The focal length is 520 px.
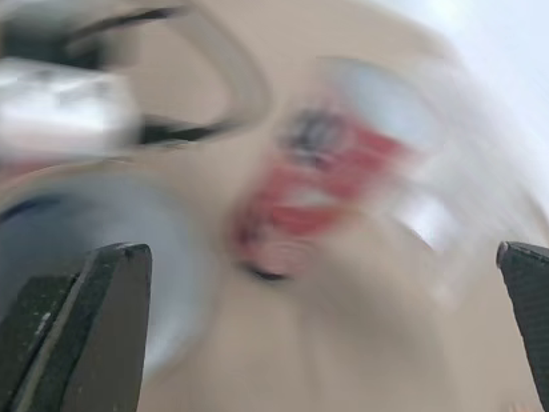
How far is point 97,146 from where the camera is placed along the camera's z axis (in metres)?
0.19

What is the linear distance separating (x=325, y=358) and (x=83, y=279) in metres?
0.28

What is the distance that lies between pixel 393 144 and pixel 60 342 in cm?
22.8

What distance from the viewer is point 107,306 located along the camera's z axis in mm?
72

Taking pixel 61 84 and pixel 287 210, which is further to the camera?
pixel 287 210

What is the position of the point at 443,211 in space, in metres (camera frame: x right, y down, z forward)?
(0.160, 0.005, 0.494)

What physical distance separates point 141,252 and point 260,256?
0.837 feet

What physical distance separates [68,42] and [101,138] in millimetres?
71

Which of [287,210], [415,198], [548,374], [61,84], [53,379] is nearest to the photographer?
[53,379]

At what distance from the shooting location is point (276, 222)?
32.6 centimetres

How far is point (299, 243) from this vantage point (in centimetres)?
33.1

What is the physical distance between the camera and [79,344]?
6.3 centimetres

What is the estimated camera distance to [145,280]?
9.7 cm

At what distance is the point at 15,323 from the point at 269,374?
0.855 feet

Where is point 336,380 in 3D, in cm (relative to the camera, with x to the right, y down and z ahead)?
(3.9, 11.1, 33.0)

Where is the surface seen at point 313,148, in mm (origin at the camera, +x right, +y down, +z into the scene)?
(22, -32, 289)

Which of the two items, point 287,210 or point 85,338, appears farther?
point 287,210

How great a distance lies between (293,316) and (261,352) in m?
0.04

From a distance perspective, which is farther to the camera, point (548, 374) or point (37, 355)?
point (548, 374)

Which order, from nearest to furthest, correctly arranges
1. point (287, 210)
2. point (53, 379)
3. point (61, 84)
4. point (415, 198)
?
point (53, 379) → point (61, 84) → point (287, 210) → point (415, 198)

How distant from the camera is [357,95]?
0.28m

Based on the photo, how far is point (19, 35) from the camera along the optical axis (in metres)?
0.23

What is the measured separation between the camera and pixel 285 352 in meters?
0.33
